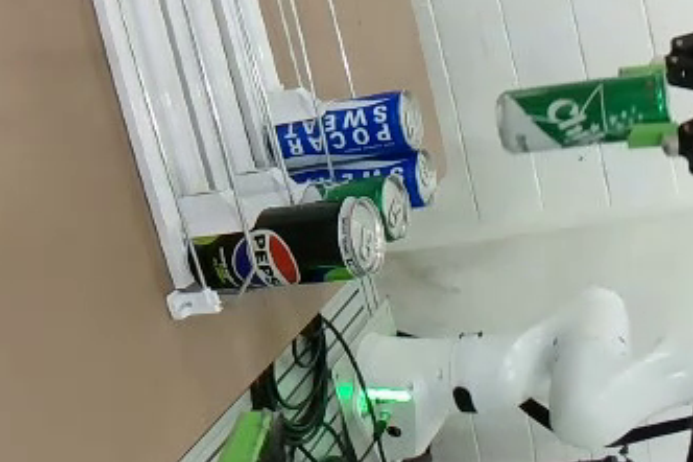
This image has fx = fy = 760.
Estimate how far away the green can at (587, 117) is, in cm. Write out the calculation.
Actual size ≈ 13.0 cm
Opposite edges: (499, 134), (667, 102)
Size in pixels = √((667 - 499)² + (134 - 102)²) = 171 px
Distance = focal length × actual size / size in pixels = 760 × 13.0 / 171 = 57.8 cm
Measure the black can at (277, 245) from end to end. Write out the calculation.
Actual size ≈ 13.6 cm
Opposite edges: (193, 253), (383, 236)
Size in pixels = √((383 - 193)² + (253 - 236)²) = 191 px
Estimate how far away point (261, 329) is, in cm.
63.4
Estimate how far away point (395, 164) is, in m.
0.637
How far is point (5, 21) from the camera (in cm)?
41.4
